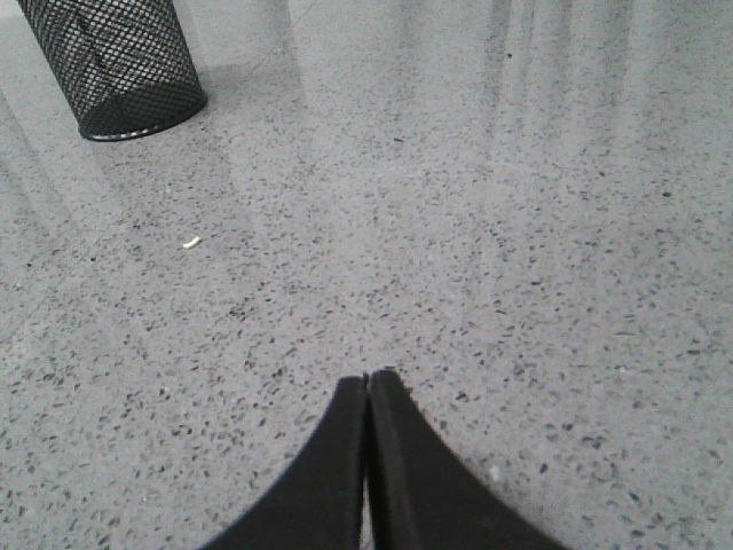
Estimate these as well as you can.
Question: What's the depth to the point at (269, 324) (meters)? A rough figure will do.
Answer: 0.19 meters

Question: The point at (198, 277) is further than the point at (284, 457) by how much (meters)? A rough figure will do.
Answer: 0.07 meters

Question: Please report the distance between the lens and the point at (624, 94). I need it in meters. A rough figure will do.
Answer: 0.29 meters

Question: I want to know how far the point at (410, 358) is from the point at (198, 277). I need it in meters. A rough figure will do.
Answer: 0.09 meters

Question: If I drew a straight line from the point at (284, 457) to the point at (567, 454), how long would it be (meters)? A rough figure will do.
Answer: 0.07 meters

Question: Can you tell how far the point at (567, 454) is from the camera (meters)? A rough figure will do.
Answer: 0.14 meters

